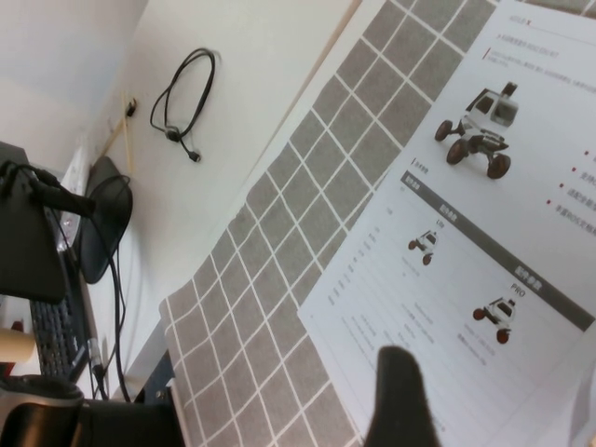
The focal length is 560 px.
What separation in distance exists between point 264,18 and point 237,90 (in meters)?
0.090

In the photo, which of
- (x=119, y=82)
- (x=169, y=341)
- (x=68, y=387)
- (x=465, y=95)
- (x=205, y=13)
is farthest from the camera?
(x=119, y=82)

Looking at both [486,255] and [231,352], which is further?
[231,352]

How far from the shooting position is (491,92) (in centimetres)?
39.3

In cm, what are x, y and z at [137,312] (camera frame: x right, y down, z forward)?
(-19.8, 9.6, 70.8)

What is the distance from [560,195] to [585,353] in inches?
3.59

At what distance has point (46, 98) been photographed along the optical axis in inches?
41.82

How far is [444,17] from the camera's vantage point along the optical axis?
455mm

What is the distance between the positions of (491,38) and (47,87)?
88.4cm

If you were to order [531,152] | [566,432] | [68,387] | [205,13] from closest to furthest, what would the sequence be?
[566,432], [531,152], [68,387], [205,13]

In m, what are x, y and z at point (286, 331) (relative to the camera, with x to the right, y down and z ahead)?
(-0.008, 0.083, 0.487)

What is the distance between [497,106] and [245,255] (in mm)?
282

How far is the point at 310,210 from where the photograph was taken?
1.686 feet

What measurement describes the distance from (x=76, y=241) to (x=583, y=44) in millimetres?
772

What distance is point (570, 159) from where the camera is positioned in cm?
33.2

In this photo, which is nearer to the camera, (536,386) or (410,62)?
(536,386)

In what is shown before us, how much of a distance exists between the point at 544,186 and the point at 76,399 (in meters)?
0.411

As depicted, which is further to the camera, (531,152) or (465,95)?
(465,95)

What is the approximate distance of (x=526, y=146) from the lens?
357 millimetres

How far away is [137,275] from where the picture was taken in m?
0.737

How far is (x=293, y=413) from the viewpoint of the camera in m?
0.454

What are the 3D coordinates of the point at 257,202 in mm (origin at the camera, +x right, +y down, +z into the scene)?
(-39, -34, 574)

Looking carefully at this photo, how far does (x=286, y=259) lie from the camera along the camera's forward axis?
51.4cm
